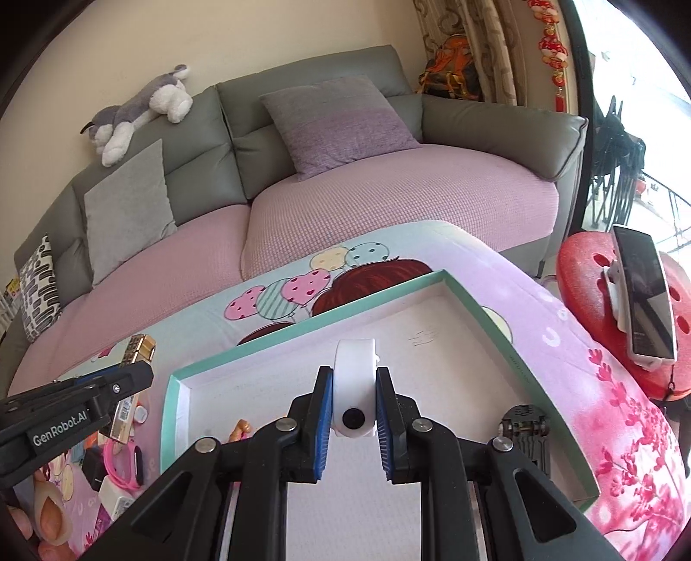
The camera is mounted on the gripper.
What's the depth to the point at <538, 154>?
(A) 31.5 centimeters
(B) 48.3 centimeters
B
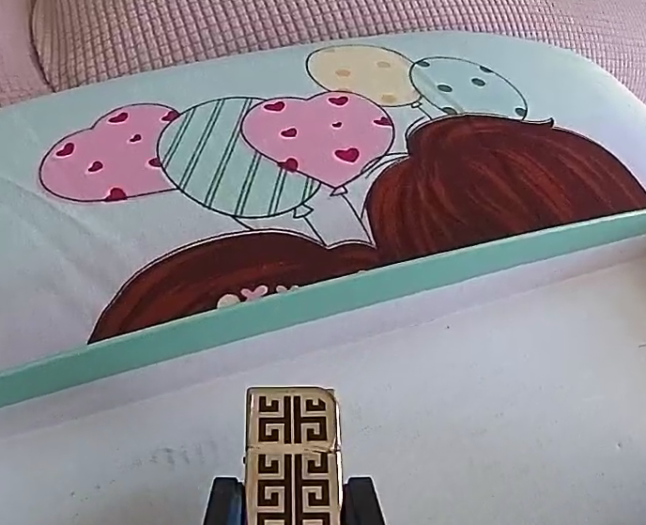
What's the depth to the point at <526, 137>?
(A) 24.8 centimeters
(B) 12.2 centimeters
A
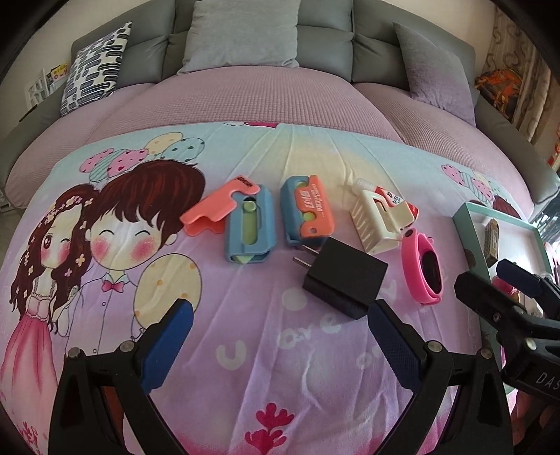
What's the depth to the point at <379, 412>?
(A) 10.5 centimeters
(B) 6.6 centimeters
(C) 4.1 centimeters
A
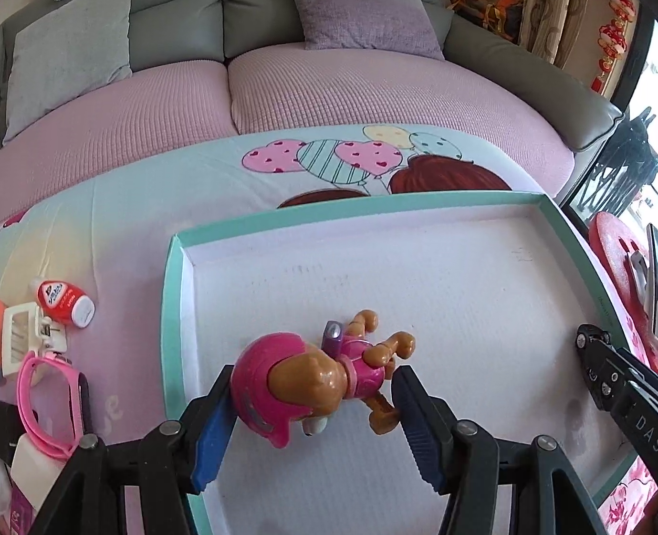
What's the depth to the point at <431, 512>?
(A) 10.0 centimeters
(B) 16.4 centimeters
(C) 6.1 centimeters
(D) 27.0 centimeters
A
